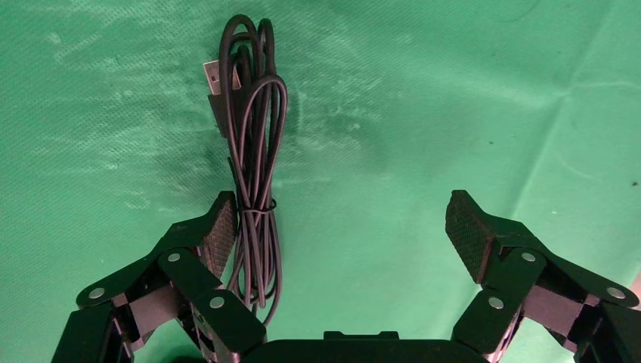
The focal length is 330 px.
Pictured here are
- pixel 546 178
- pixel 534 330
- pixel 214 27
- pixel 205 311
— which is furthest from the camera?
pixel 534 330

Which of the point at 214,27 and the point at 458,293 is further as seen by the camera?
the point at 458,293

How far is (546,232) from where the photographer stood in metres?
0.224

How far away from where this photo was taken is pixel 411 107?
0.536 feet

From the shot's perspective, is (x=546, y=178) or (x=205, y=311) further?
(x=546, y=178)

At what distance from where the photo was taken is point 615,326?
0.251 feet

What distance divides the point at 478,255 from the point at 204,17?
0.139 m

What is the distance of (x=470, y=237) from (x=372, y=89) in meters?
0.078

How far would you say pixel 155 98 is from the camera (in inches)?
5.36

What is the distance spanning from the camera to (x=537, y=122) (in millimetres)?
186

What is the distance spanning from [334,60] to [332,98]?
1.7 cm

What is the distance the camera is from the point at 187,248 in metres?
0.106

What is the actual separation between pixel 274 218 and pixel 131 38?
0.095 metres

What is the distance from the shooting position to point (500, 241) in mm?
108

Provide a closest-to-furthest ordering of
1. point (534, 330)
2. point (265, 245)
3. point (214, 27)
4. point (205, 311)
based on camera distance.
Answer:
point (205, 311)
point (214, 27)
point (265, 245)
point (534, 330)

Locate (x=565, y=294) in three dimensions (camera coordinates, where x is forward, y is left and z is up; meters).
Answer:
(0.092, -0.068, -0.031)

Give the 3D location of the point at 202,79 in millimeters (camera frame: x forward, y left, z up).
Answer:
(137, 50, 44)

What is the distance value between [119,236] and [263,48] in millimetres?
110

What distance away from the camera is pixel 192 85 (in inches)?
5.39

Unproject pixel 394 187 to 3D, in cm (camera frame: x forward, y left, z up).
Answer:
(18.0, -3.9, -0.2)

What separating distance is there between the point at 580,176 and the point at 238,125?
0.708ft

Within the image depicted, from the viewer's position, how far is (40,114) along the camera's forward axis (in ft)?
0.421
